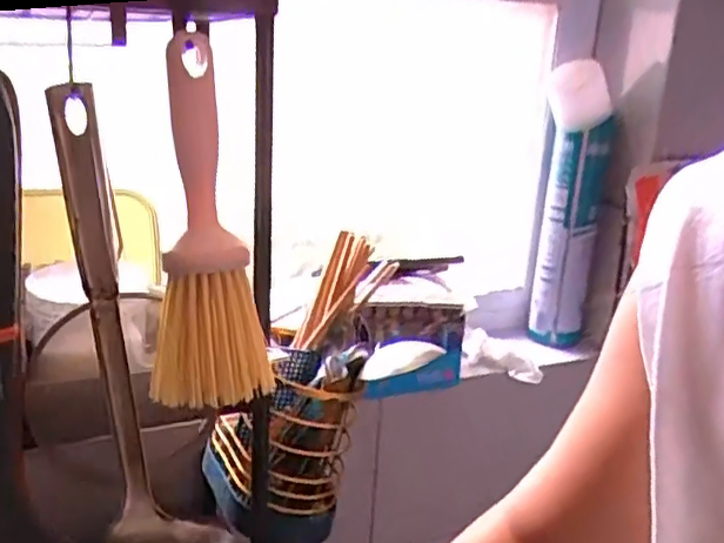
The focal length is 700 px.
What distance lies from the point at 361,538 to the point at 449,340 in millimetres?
255

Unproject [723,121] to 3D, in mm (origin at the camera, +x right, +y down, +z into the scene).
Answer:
(409, -170, 817)

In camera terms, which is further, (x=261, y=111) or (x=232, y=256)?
(x=261, y=111)

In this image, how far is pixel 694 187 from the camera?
10.61 inches

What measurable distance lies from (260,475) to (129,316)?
162 millimetres

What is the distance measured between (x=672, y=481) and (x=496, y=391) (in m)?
0.561

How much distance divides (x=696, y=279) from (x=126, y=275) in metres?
0.407

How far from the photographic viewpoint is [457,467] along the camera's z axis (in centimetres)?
82.5

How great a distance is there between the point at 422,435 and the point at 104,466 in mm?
407

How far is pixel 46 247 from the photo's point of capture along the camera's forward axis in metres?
0.566

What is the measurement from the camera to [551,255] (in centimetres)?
84.9

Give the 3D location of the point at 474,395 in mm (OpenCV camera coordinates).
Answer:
(126, 140, 794)

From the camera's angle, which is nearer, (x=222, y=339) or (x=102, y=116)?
(x=222, y=339)

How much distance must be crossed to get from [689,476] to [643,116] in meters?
0.626

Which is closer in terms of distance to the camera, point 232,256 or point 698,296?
point 698,296

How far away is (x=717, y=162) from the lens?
269mm

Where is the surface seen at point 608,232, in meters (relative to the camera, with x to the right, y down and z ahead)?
(0.280, -0.045, 0.813)

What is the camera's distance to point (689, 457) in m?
0.246

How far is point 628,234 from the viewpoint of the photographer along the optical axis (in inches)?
31.56

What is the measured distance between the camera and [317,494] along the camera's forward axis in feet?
1.834

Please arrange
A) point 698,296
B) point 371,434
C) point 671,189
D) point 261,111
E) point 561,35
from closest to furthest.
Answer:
point 698,296
point 671,189
point 261,111
point 371,434
point 561,35

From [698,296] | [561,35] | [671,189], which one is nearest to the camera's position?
[698,296]

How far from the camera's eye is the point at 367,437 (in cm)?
74.1
